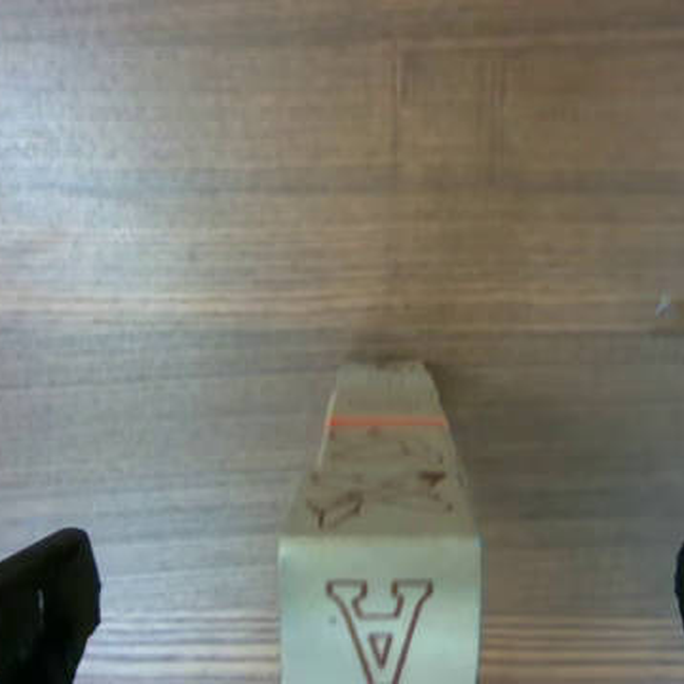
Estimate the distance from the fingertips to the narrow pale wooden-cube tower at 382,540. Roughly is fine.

6 mm

